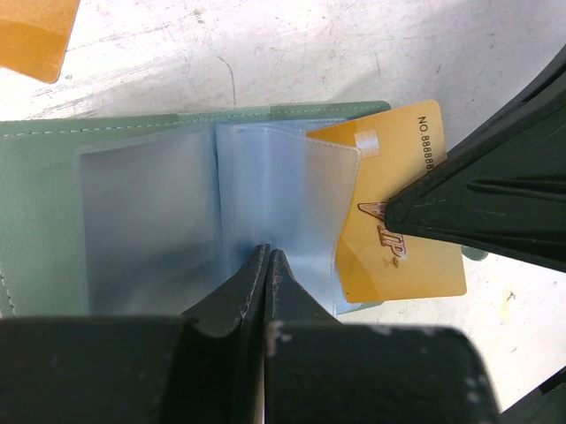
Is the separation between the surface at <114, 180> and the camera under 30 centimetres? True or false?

True.

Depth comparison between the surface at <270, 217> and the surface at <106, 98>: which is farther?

The surface at <270, 217>.

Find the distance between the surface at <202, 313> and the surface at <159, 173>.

7.1 centimetres.

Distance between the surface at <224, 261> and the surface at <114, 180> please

5.4 centimetres.

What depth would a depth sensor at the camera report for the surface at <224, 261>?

14.9 centimetres.

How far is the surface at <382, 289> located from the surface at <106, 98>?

13.2 centimetres.

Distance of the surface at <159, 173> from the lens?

13.2 centimetres.

